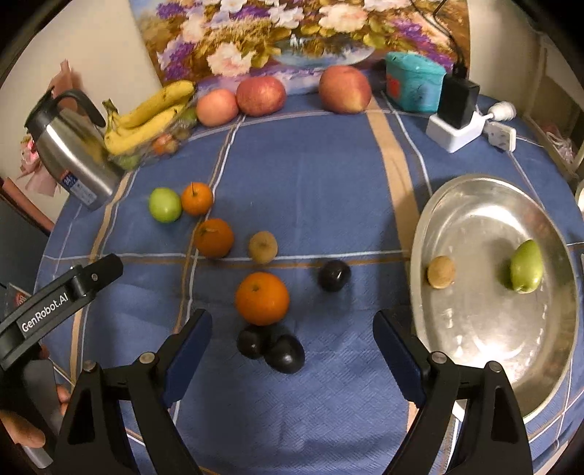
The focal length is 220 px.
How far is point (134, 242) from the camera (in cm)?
24.4
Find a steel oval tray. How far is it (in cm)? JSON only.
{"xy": [475, 221], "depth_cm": 16.7}
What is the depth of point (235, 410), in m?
0.14
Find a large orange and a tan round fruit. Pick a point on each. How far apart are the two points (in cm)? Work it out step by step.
Large orange: at (262, 299), depth ≈ 15.0 cm
Tan round fruit: at (262, 248), depth ≈ 18.3 cm
Gap across the image ≈ 3.6 cm
Depth gap = 18.3 - 15.0 = 3.3 cm
Straight-line distance = sqrt(gap across the image^2 + depth gap^2) = sqrt(3.6^2 + 3.3^2) = 4.9 cm
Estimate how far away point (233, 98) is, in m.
0.29
